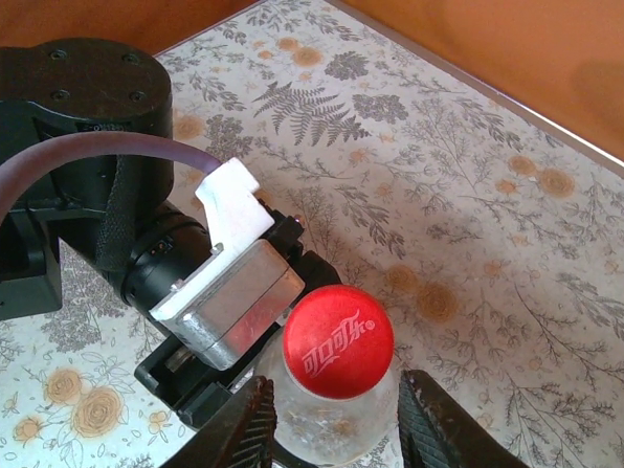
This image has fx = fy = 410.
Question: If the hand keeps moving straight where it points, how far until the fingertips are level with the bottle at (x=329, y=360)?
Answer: Approximately 0.9 cm.

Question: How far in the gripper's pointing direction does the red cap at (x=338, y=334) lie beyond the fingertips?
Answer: Something like 1.3 cm.

